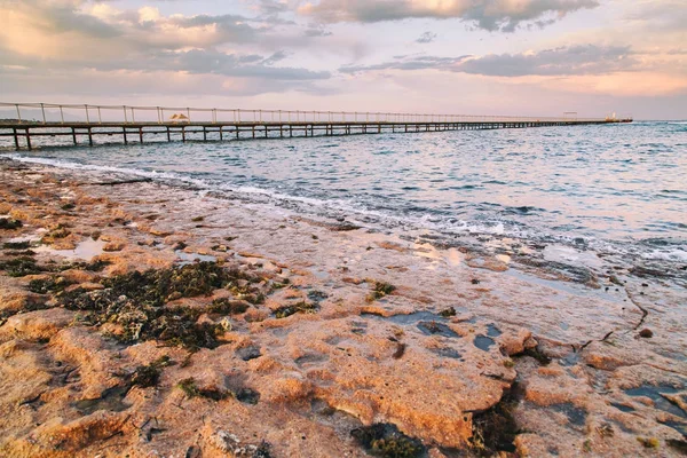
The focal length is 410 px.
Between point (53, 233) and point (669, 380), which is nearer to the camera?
point (669, 380)

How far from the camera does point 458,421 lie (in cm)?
246

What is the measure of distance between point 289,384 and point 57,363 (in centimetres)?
170

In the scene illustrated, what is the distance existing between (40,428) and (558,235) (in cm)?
831

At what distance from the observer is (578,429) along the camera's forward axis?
97.4 inches

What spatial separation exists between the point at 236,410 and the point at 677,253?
24.9 feet

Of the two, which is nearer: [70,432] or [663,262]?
[70,432]

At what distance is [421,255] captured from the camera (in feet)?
20.5

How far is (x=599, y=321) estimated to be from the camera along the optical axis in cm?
410

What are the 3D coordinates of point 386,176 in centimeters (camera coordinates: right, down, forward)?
(173, -210, 1641)

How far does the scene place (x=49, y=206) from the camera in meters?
8.77

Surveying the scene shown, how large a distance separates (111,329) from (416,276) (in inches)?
136

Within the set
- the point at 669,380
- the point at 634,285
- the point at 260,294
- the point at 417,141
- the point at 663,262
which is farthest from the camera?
the point at 417,141

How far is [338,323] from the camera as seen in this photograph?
3.75m

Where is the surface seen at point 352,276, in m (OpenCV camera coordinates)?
(0.11, 0.61, 5.19)

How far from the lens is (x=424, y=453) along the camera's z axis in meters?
2.25

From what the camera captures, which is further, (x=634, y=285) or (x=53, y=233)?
(x=53, y=233)

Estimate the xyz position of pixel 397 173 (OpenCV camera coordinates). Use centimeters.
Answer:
(234, -239, 1748)

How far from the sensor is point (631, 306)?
4.52m

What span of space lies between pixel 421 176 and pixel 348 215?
26.7ft

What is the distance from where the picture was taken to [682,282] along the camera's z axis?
540 cm

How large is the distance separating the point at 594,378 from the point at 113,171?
1822 cm

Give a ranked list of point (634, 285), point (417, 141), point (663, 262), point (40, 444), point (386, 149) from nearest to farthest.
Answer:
point (40, 444) < point (634, 285) < point (663, 262) < point (386, 149) < point (417, 141)
